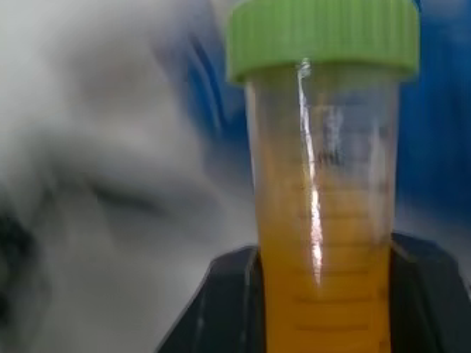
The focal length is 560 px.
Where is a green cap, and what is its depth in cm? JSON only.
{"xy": [326, 21], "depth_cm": 8.2}
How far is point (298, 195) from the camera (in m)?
0.091
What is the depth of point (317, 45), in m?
0.083
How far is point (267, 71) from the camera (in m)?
0.088
